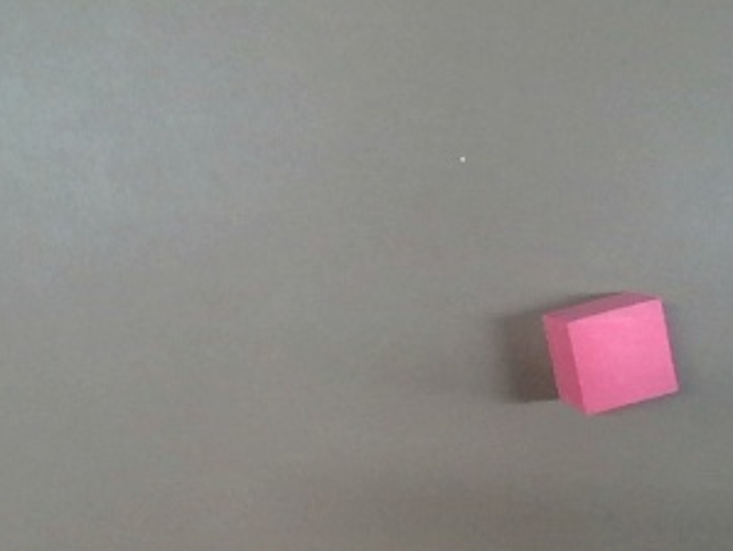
The distance from the camera to point x=729, y=439 is 65 cm.
Along the camera's viewing axis, point x=665, y=70 is 63 cm out.
The range from the camera to point x=685, y=185 is 64 cm.
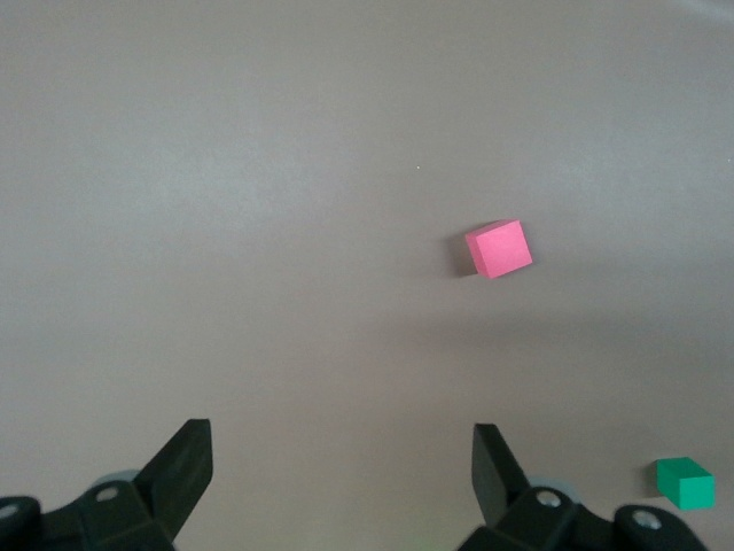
The distance from the camera to point x=62, y=111 is 59 cm.
Along the camera's viewing axis, point x=278, y=147 is 60 cm out.
The range from the camera to point x=571, y=240 is 63 cm.
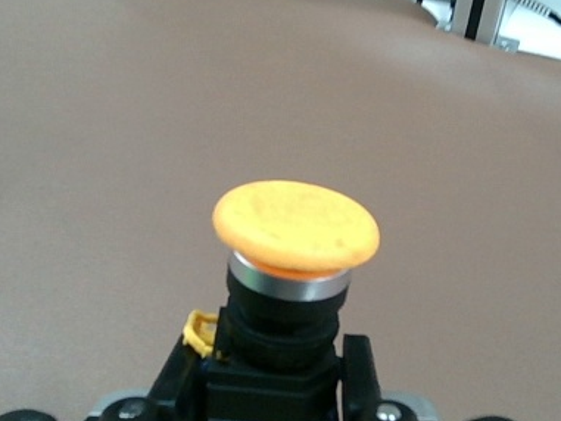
The distance from the camera to point x=473, y=364 is 30 cm.
Along the camera's viewing axis, point x=308, y=118 is 45 cm out.
The range from the camera to point x=510, y=69 is 48 cm.
